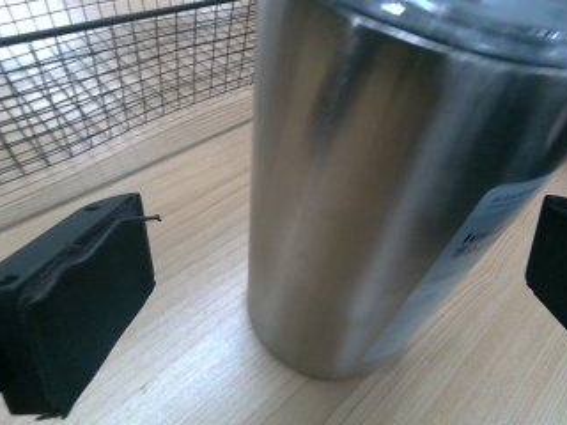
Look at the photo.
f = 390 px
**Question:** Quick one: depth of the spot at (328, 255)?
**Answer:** Around 11.1 cm.

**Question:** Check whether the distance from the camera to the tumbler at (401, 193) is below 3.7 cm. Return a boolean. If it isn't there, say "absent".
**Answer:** False

